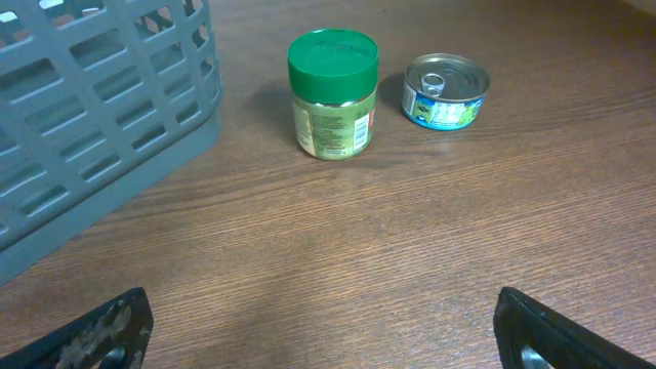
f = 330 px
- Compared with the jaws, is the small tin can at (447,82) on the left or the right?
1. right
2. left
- 1
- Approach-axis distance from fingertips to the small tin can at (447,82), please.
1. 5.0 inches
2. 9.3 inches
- 2
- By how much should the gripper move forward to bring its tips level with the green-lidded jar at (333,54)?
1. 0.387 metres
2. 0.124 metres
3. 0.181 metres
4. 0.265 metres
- 3
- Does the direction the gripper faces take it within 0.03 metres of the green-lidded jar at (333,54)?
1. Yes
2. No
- 2
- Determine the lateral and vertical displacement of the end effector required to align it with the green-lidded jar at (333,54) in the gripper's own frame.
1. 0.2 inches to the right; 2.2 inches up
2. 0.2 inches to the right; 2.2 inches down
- 1
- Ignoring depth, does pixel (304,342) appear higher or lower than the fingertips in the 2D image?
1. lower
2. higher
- 1
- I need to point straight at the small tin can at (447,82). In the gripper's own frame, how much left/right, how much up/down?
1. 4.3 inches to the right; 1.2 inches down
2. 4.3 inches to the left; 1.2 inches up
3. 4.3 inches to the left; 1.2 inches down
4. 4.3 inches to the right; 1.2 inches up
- 4
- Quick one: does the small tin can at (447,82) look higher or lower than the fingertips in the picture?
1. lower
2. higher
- 2
